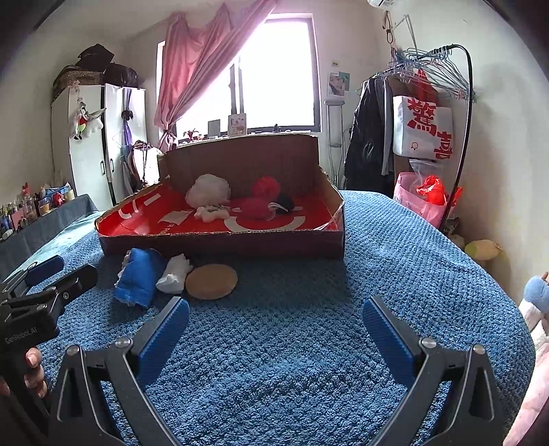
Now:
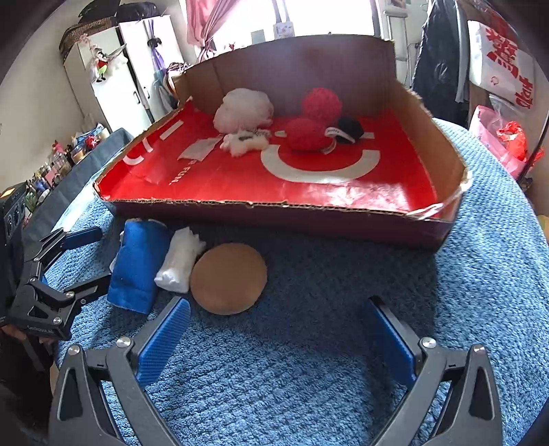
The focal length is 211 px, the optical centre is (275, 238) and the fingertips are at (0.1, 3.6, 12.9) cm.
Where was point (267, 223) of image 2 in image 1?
[236, 250]
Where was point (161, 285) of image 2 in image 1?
[162, 287]
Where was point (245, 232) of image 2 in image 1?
[221, 259]
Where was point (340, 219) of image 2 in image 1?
[279, 240]
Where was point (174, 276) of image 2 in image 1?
[175, 277]
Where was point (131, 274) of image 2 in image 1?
[138, 278]
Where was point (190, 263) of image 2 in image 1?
[184, 275]
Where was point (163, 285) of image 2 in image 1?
[164, 286]
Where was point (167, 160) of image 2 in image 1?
[150, 221]
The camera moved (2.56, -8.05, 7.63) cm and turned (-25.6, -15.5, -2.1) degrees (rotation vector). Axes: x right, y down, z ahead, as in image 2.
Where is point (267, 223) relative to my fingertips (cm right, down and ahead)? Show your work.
Same point in image 1: (236, 250)
Lens distortion: small
With the camera's turn undone = (236, 250) rotated by (25.6, 15.5, 2.1) degrees = (295, 151)
Shift in y = 151 - 223 = -72 px
Pixels from centre = 151 - 238 = -87 px
Depth = (focal length · move down - pixels from centre · move ahead) / shift = (211 · (-8.05) - (-87) · 7.63) / (-72) = (-1698.55 - (-663.81)) / (-72) = -1034.74 / (-72) = 14.4 cm
Right of the camera = (x - centre x) · depth / focal length = (267 - 275) · 14.4 / 211 = -0.5 cm
Down from the camera = (y - centre y) · depth / focal length = (223 - 238) · 14.4 / 211 = -1.0 cm
From the fingertips = (right, down, depth) - fingertips = (-0.5, -1.0, 14.4) - (0.1, 3.6, 12.9) = (-0.6, -4.6, 1.5) cm
Between the fingers? no
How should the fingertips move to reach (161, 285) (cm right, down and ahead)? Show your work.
Same point in image 1: (162, 287)
Lens distortion: noticeable, but triangulation still works here
With the camera's turn undone = (162, 287) rotated by (25.6, 15.5, 2.1) degrees = (228, 188)
Shift in y = 188 - 285 = -97 px
Pixels from centre = 188 - 238 = -50 px
Depth = (focal length · move down - pixels from centre · move ahead) / shift = (211 · (-8.05) - (-50) · 7.63) / (-97) = (-1698.55 - (-381.5)) / (-97) = -1317.05 / (-97) = 13.6 cm
Right of the camera ≈ -8.3 cm
Down from the camera ≈ 3.4 cm
From the fingertips = (right, down, depth) - fingertips = (-8.3, 3.4, 13.6) - (0.1, 3.6, 12.9) = (-8.4, -0.2, 0.7) cm
Between the fingers? no
